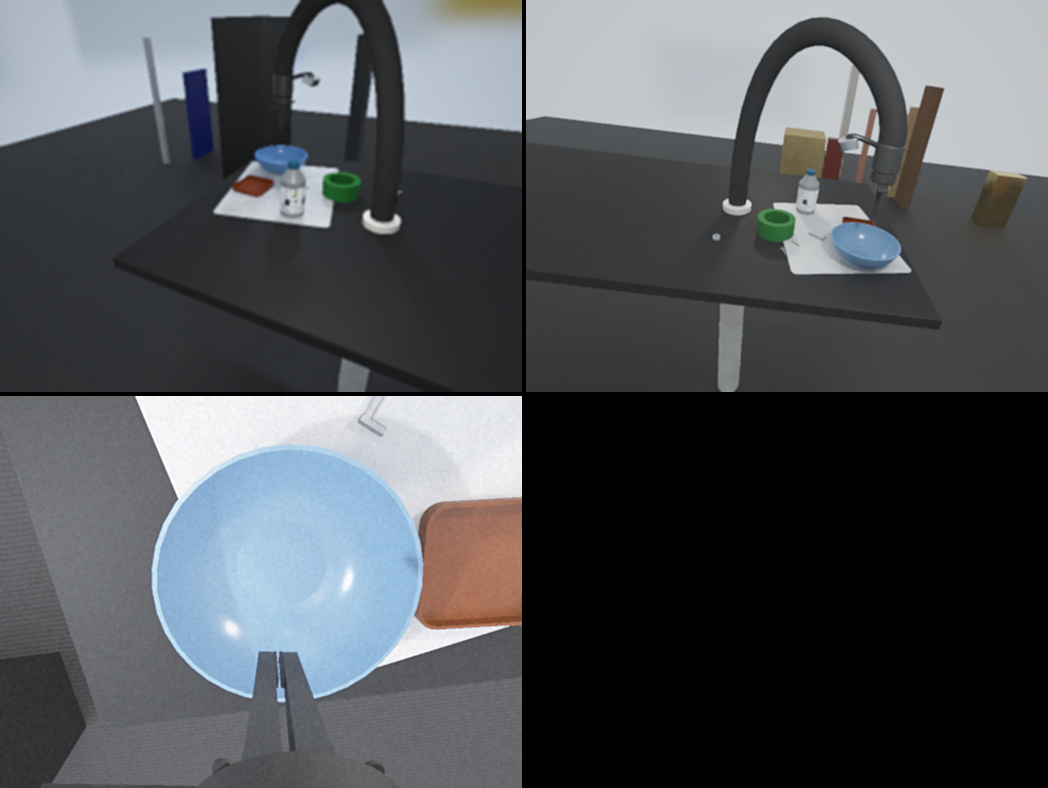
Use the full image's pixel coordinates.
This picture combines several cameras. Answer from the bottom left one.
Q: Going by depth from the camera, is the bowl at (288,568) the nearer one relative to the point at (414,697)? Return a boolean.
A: true
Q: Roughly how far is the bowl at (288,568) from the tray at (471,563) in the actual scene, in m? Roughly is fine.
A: Straight line: 0.15m.
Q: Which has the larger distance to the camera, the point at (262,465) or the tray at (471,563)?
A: I'd go with the tray at (471,563).
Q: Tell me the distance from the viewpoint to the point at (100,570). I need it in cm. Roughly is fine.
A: Estimated at 31cm.
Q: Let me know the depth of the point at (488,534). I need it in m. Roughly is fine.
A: About 0.30m.
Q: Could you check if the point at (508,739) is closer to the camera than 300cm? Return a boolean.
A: true
